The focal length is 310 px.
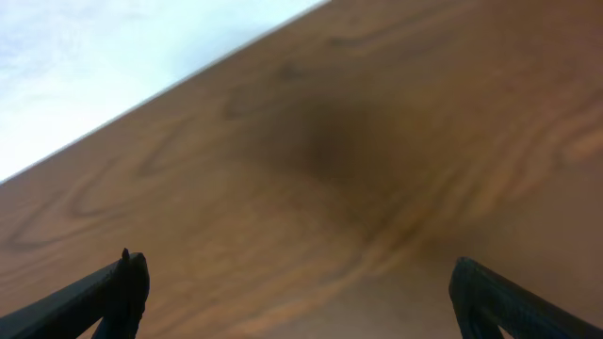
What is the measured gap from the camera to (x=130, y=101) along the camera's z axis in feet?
1.40

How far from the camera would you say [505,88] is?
0.34 metres

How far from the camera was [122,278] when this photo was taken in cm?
8.4

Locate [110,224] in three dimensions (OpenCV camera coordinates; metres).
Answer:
(-0.234, 0.070, 0.377)

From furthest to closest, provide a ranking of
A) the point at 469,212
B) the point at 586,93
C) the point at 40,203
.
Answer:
the point at 40,203, the point at 586,93, the point at 469,212

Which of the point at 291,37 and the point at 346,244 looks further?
the point at 291,37

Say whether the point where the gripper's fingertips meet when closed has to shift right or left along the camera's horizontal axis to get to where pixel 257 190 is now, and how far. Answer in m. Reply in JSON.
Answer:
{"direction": "left", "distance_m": 0.047}

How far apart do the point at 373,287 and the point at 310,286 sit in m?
0.06

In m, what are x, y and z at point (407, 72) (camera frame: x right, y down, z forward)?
(0.134, -0.117, 0.374)

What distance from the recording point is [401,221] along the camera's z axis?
1.017 feet

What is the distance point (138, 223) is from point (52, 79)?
7.68 inches

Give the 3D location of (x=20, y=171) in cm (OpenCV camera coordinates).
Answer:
(-40.3, 0.5, 43.8)

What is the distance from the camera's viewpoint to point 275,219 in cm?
33.8

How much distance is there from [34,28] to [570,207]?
552 millimetres

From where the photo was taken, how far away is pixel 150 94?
0.43 m

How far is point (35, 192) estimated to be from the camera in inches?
16.54

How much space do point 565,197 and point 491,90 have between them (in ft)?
0.44

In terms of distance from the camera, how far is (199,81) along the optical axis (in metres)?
0.44

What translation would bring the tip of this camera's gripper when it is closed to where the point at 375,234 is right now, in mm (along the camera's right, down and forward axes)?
(78, 32, 216)

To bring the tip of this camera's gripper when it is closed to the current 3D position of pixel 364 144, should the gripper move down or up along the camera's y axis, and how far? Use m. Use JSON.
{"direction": "up", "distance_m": 0.062}

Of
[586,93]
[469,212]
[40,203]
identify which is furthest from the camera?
[40,203]

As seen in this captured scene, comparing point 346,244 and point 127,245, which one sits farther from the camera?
point 127,245

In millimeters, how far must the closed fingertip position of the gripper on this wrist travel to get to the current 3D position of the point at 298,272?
229

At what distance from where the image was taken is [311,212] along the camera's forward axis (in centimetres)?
33.3

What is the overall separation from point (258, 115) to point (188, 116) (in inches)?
3.95

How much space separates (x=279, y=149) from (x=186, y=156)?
0.407ft
